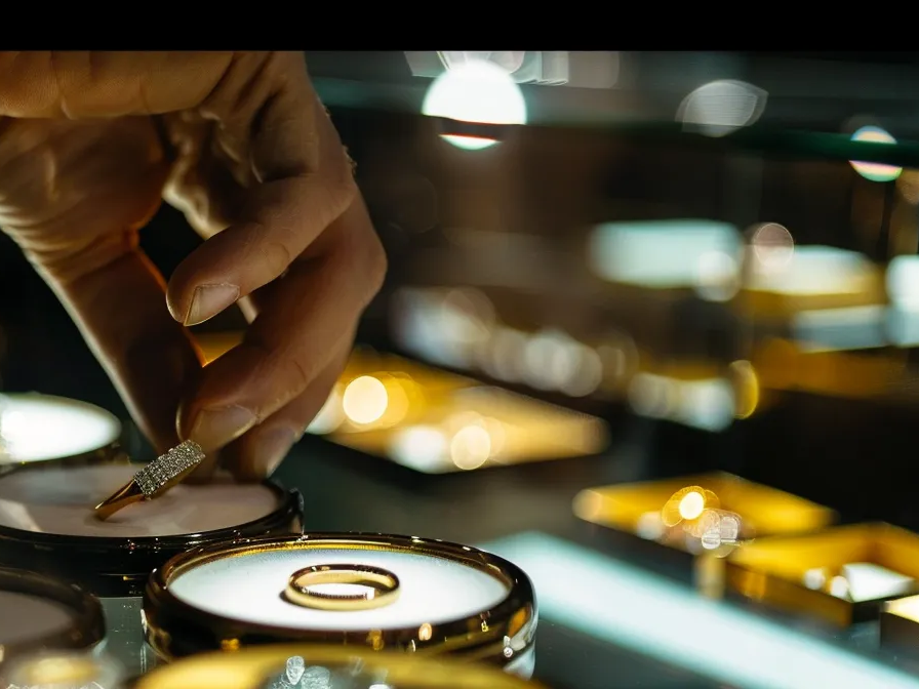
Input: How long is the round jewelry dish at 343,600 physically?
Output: 2.3 inches or so.
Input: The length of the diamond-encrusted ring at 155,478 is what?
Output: Roughly 0.9 inches at its longest.
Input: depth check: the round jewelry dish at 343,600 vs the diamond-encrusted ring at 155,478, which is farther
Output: The diamond-encrusted ring is further away.
